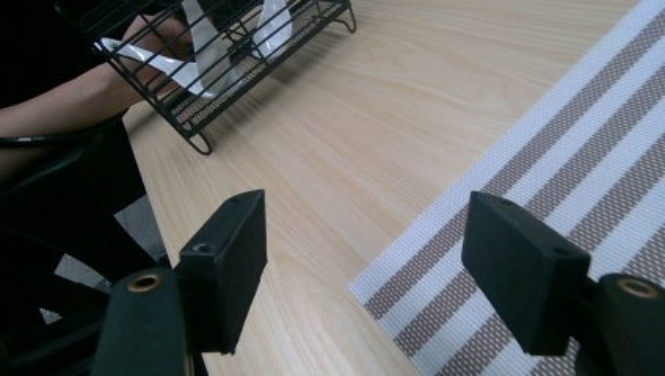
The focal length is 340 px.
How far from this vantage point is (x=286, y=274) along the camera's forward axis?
0.667 feet

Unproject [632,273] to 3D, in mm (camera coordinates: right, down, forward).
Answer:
(120, 34, 135)

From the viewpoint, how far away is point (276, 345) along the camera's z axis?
179mm

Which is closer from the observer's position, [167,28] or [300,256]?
[300,256]

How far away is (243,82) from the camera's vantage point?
32.6 centimetres

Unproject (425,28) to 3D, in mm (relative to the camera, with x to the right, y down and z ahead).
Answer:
(82, -140, 299)

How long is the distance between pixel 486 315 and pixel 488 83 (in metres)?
0.153

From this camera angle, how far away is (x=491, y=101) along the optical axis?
8.55 inches

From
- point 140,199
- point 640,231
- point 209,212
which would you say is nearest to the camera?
point 640,231

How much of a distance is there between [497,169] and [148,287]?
178mm

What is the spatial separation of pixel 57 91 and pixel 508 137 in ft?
1.493

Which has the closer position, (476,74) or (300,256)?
(300,256)

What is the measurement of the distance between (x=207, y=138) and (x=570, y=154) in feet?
1.000

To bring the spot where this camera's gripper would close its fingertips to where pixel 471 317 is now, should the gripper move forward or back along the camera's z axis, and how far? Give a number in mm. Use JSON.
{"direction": "forward", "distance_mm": 37}

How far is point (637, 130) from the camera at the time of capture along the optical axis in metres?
0.167

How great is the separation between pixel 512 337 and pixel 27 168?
490mm

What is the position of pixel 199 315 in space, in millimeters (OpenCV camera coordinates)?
(-27, 26, 70)

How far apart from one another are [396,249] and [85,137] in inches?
15.72

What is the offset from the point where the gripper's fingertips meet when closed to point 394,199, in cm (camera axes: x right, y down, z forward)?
(2.8, 0.1, 9.0)

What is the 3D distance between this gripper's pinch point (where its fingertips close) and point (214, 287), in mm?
57

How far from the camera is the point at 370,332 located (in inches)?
6.40

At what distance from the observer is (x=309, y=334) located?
0.175 metres

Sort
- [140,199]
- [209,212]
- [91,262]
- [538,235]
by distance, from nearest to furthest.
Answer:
1. [538,235]
2. [209,212]
3. [91,262]
4. [140,199]

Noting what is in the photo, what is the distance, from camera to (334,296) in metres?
0.182

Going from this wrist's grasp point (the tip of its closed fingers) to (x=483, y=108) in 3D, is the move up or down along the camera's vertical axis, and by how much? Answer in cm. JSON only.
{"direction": "up", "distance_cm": 5.7}

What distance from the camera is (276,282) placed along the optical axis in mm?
203

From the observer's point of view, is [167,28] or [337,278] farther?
[167,28]
